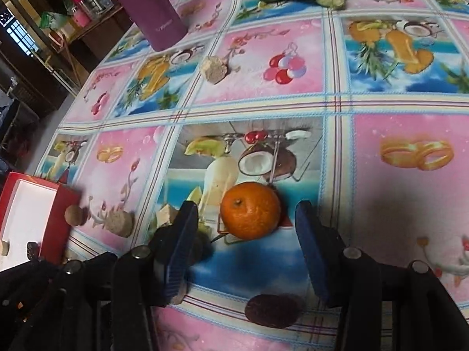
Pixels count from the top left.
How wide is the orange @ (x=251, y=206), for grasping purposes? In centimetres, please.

3.2 cm

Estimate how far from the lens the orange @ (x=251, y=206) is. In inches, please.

4.7 in

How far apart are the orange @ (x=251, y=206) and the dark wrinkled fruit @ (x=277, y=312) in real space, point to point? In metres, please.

0.057 m

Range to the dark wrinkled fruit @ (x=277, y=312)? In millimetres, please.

97 mm

